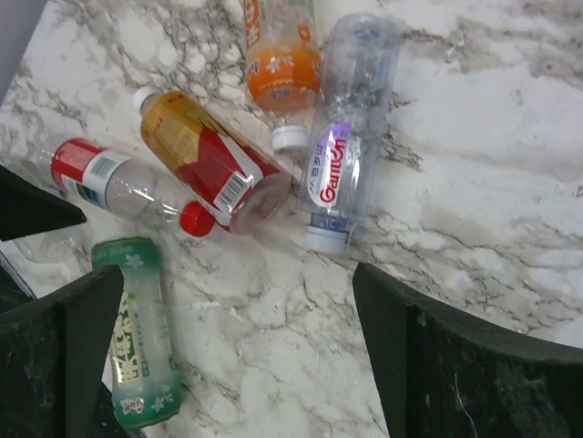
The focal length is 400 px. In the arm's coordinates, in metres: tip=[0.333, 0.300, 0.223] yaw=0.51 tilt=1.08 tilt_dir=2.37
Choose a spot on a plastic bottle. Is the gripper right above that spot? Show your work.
Plastic bottle: at (367, 38)
Spot straight below the gripper: (356, 271)
Gap right in the image ≈ 0.027 m
Gap up in the image ≈ 0.175 m
Image right, in the arm's axes = (cos(yaw), sin(yaw)) = (cos(0.51), sin(0.51)) = (0.873, 0.488)
Image up, in the arm's axes = (-sin(yaw), cos(yaw)) = (-0.488, 0.873)
Move = gap right × image right + gap up × image up = 0.027 × (0.873, 0.488) + 0.175 × (-0.488, 0.873) = (-0.062, 0.166) m
Target = tip + move = (0.333, 0.300) + (-0.062, 0.166) = (0.271, 0.466) m
Distance to move = √((-0.062)² + 0.166²) = 0.177 m
Lined up (within 0.02 m)? 0.177 ≥ 0.02, so no
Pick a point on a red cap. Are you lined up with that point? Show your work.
Red cap: at (198, 221)
Spot straight below the gripper: (356, 271)
Gap right in the image ≈ -0.128 m
Gap up in the image ≈ 0.045 m
Image right, in the arm's axes = (cos(yaw), sin(yaw)) = (cos(0.51), sin(0.51)) = (0.873, 0.488)
Image up, in the arm's axes = (-sin(yaw), cos(yaw)) = (-0.488, 0.873)
Move = gap right × image right + gap up × image up = -0.128 × (0.873, 0.488) + 0.045 × (-0.488, 0.873) = (-0.134, -0.023) m
Target = tip + move = (0.333, 0.300) + (-0.134, -0.023) = (0.199, 0.277) m
Distance to move = √((-0.134)² + (-0.023)²) = 0.136 m
Lined up (within 0.02 m)? 0.136 ≥ 0.02, so no
